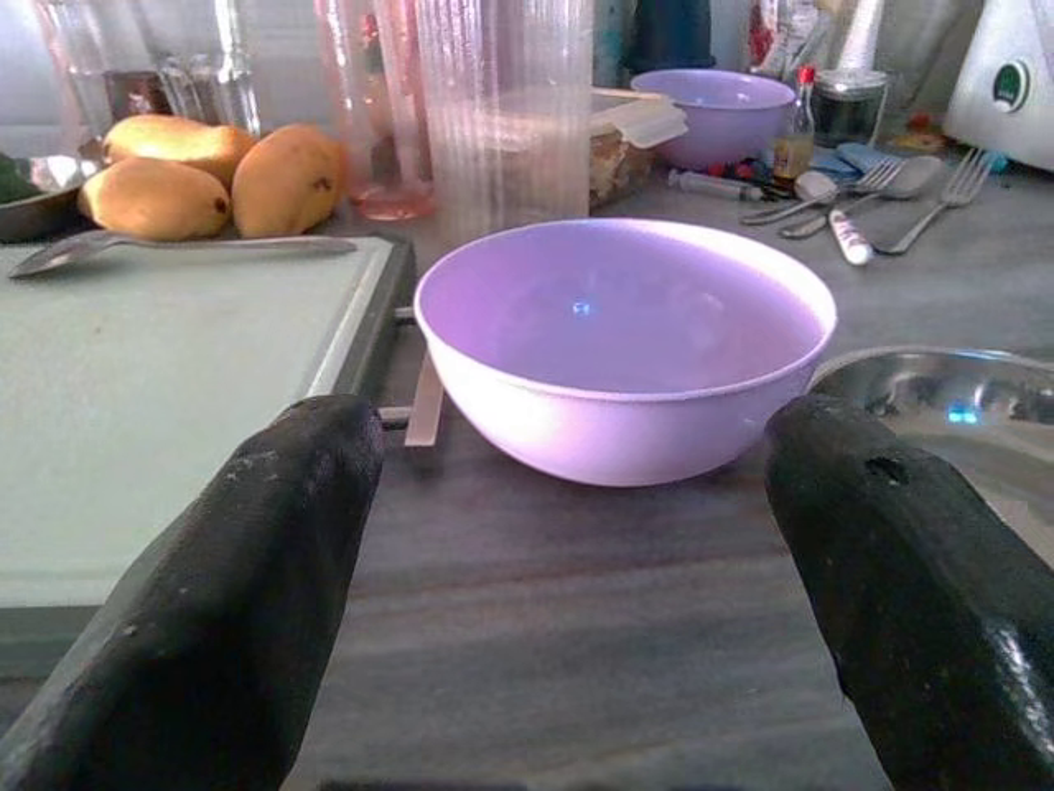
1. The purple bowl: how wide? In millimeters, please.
113 mm
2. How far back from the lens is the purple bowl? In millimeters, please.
268 mm
